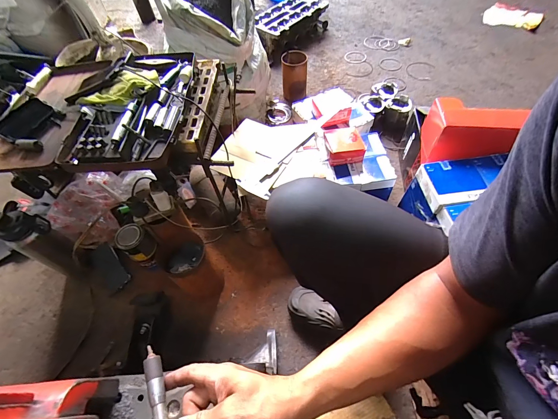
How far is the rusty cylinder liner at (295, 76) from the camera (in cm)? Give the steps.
Edge pixels: (293, 50), (293, 102)
Physical span: about 22.0 cm
Span in pixels = 102 - 50 = 52 px
Focal length: about 280 px
Depth = focal length * physical span / span in pixels = 280 * 22.0 / 52 = 118.5 cm
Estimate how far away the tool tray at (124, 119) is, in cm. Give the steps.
Edge pixels: (56, 163), (193, 56)
Physical span: about 37.1 cm
Span in pixels = sqrt((193 - 56)^2 + (163 - 56)^2) = 174 px
Depth = focal length * physical span / span in pixels = 280 * 37.1 / 174 = 59.7 cm
